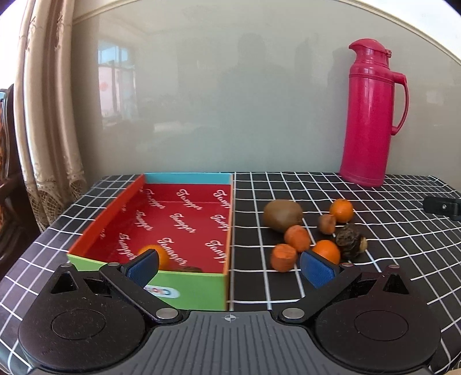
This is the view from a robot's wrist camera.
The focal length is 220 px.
Would the kiwi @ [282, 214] be too wide to fit between fingers spread 0.025m apart?
(1) Yes (2) No
1

From the camera's view, does the cardboard box @ [183, 213] sit to the right or to the left of the small brown fruit @ [327, 221]?
(1) right (2) left
2

Getting the kiwi to the cardboard box @ [183, 213] means moving it which way on screen, right or left?
(1) left (2) right
1

